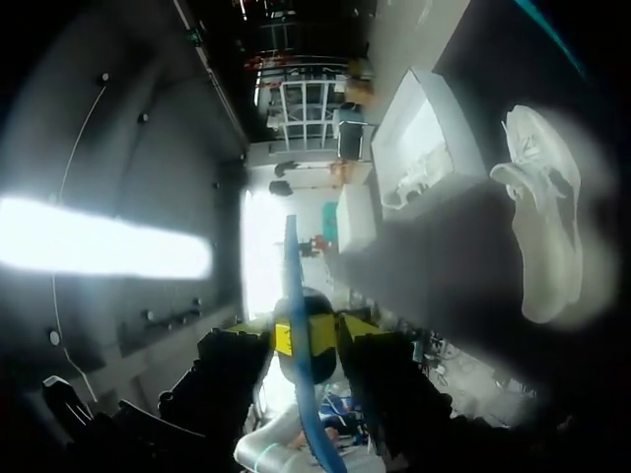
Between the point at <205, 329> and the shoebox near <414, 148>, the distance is four hundred thirty-one centimetres.
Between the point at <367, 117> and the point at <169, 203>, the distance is three hundred forty-three centimetres.
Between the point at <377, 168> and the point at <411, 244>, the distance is twenty-eight centimetres.
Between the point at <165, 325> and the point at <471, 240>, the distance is three hundred forty-one centimetres.
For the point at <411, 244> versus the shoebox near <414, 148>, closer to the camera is the shoebox near <414, 148>.
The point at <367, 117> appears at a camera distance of two hundred ninety-two centimetres.
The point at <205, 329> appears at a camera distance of three hundred forty-seven centimetres.
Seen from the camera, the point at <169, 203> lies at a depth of two hundred sixty-four centimetres.
